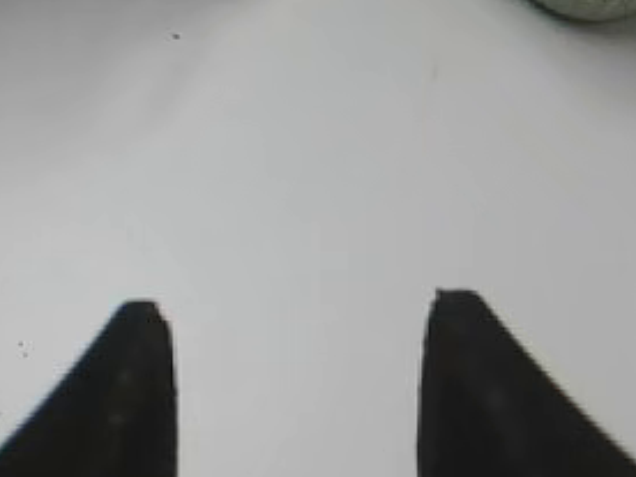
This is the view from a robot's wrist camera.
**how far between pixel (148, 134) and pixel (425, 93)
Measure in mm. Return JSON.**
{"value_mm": 107}

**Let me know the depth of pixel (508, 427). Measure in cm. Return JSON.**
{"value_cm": 9.2}

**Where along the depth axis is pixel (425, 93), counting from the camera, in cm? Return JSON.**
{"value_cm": 43.4}

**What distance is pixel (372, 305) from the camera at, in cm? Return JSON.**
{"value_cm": 38.4}

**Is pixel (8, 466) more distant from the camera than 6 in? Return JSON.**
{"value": false}

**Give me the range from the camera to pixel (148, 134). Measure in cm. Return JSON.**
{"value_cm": 41.4}

